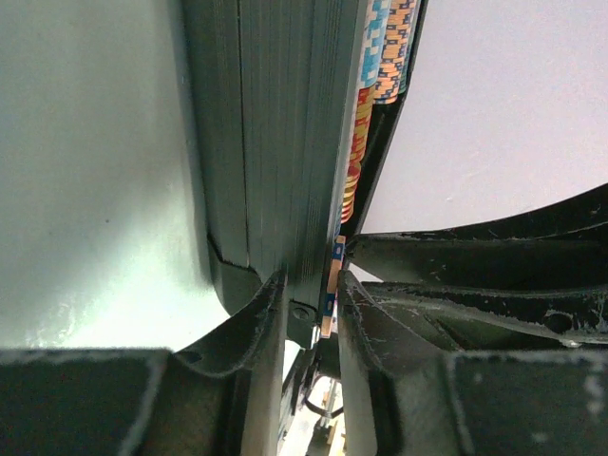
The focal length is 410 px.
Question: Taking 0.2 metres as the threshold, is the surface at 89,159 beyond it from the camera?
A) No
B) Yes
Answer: A

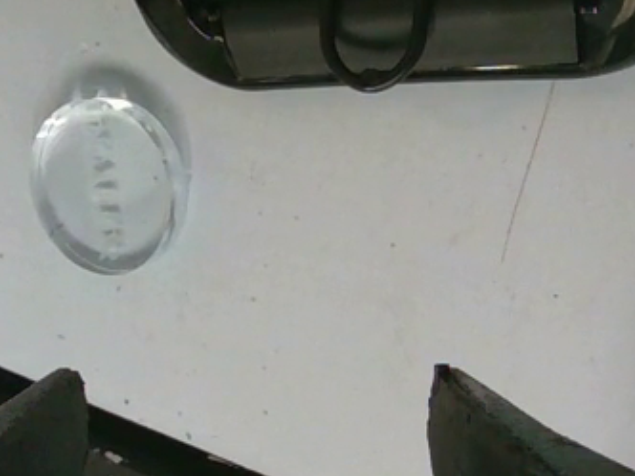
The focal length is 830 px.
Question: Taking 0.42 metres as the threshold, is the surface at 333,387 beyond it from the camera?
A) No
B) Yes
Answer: A

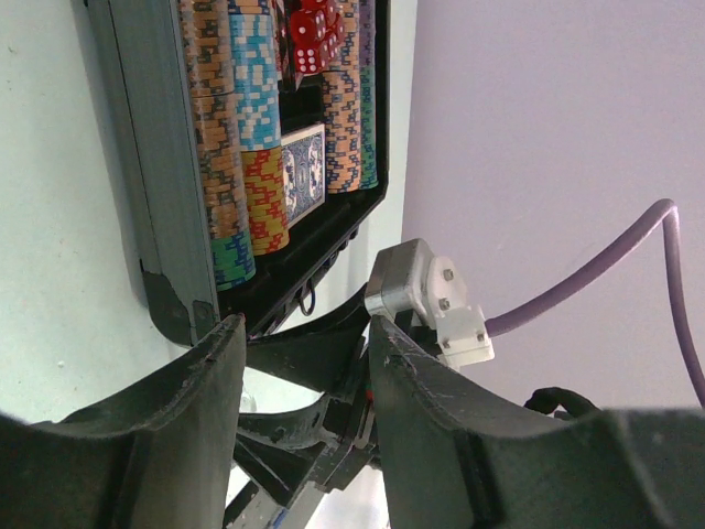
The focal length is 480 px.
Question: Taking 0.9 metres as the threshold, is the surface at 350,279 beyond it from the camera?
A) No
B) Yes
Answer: A

